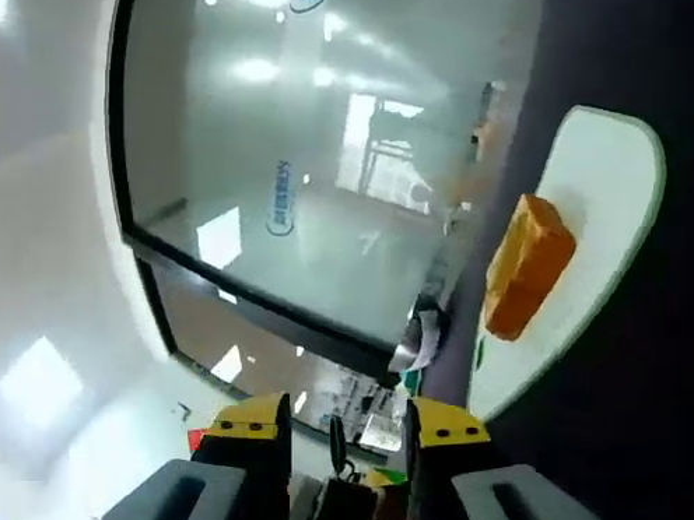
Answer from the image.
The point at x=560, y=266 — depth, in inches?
Looks like 6.6 in.
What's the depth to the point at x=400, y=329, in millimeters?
The depth is 886 mm.
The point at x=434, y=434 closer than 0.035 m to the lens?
No
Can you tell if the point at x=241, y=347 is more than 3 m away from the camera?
No
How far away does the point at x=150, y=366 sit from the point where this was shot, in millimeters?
The point at x=150, y=366 sits about 1611 mm away.
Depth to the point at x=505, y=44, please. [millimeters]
Around 428 mm.
